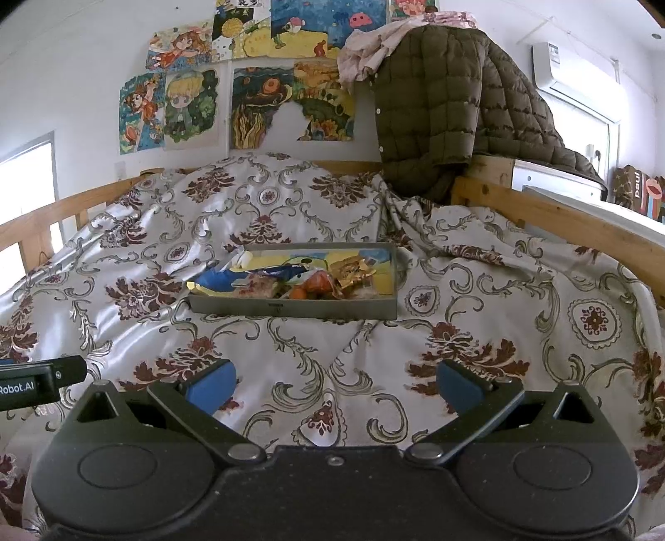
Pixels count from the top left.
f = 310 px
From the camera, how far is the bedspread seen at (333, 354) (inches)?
About 15.5 in.
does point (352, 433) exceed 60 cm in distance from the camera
No.
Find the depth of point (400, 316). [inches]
About 18.7 in.
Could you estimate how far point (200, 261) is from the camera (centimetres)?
About 66.6 cm.
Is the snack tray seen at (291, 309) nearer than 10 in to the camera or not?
No.
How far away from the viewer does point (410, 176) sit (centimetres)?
About 90.4 cm.
